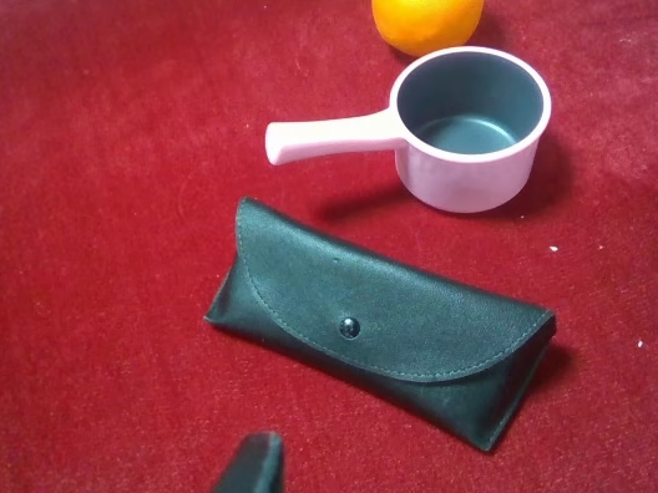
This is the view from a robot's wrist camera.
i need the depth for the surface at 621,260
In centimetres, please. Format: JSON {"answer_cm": 38.5}
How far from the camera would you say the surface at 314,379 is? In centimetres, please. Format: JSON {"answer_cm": 35.4}
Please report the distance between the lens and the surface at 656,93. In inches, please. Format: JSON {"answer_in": 17.8}
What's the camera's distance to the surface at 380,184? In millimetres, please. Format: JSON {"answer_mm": 419}
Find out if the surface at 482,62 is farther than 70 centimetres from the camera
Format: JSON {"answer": false}
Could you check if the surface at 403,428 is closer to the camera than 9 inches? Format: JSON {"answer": false}
